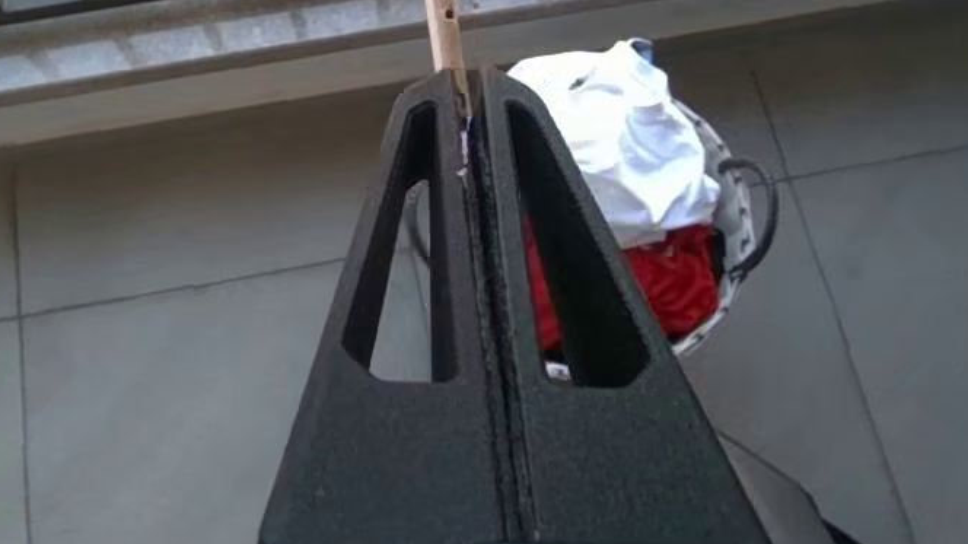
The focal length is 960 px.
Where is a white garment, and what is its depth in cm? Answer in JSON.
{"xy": [623, 126], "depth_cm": 104.8}
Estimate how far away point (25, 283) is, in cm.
142.8
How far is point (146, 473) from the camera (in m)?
1.349
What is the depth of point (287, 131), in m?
1.495
